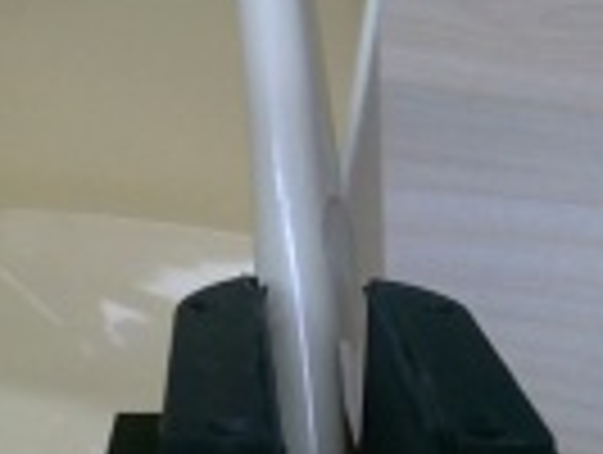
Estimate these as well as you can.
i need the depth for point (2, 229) Roughly 299 millimeters
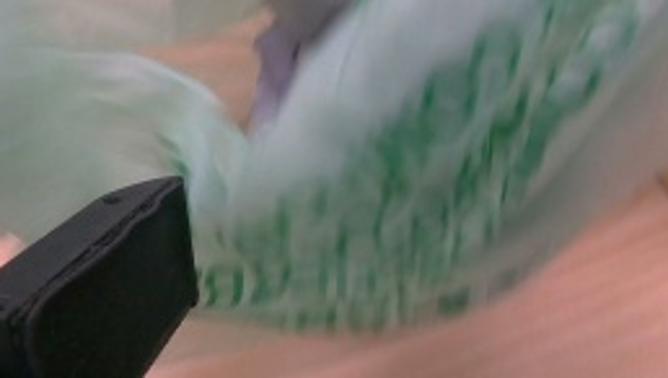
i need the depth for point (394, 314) Roughly 193 millimeters
